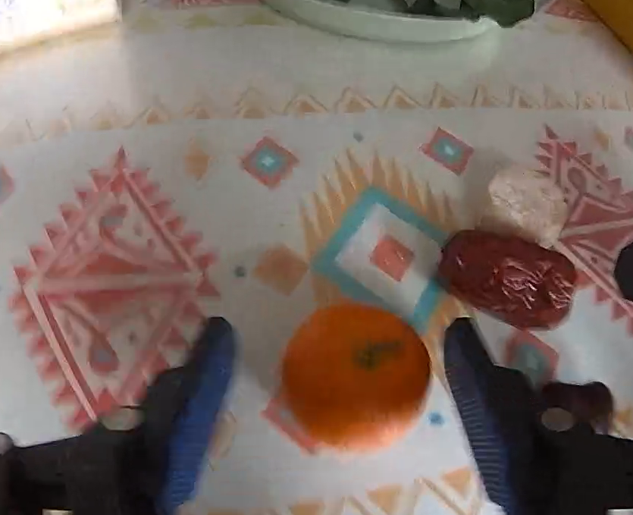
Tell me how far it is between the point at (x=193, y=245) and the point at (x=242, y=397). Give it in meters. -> Around 0.052 meters, point to point.
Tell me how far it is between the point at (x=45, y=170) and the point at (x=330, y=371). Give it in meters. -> Around 0.136 meters, point to point.
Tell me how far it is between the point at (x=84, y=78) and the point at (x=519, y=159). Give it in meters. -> Around 0.199 meters, point to point.
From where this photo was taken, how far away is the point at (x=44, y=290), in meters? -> Its depth is about 0.134 meters.
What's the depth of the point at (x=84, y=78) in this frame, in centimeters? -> That's 18.7 centimeters.
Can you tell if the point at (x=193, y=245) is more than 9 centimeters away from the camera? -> Yes
